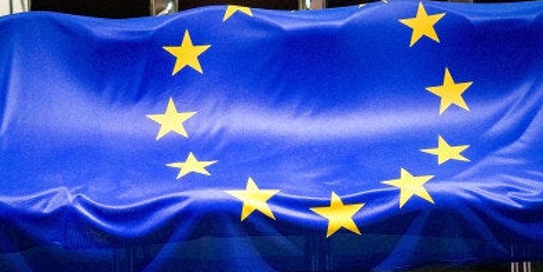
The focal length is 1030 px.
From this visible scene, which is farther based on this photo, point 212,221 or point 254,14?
point 254,14

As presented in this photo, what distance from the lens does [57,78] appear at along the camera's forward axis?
447cm

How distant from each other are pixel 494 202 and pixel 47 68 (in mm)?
1990

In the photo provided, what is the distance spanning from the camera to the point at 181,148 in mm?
4235

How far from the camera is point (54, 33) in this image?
4.56m

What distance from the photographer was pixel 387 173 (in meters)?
4.01

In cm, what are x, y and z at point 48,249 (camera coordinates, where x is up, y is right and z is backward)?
(-41, -80, -378)

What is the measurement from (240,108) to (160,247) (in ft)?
2.96

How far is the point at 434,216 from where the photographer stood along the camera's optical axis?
3775mm

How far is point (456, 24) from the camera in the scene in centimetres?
458

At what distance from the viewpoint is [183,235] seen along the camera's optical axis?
12.4ft

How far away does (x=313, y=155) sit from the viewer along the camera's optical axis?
4.18 metres

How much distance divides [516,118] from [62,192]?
189 centimetres

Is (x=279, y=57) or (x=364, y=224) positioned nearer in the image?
(x=364, y=224)

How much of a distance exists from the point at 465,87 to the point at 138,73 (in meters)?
1.43

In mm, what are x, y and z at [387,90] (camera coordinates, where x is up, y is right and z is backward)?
(198, 508, -4494)

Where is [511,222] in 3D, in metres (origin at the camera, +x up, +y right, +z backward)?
(-0.32, 0.88, -3.77)

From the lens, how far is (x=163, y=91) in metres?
4.52

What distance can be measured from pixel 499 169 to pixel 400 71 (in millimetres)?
743

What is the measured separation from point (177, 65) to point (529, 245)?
1.72 metres

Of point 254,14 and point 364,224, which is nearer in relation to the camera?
point 364,224
